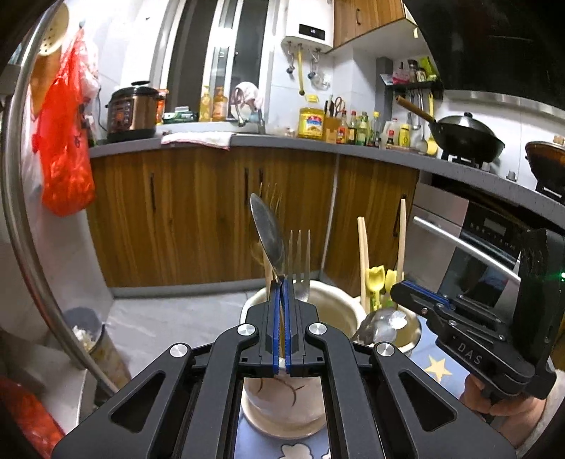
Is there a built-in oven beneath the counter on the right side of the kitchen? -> Yes, a built-in oven is visible beneath the counter on the right.
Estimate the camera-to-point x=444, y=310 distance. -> 0.122 metres
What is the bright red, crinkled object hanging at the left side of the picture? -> It is a red plastic bag.
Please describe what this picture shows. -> The picture shows a kitchen in which a black gripper is positioned before pale containers of utensils, with a curved counter, wooden cabinets and cookware behind them.
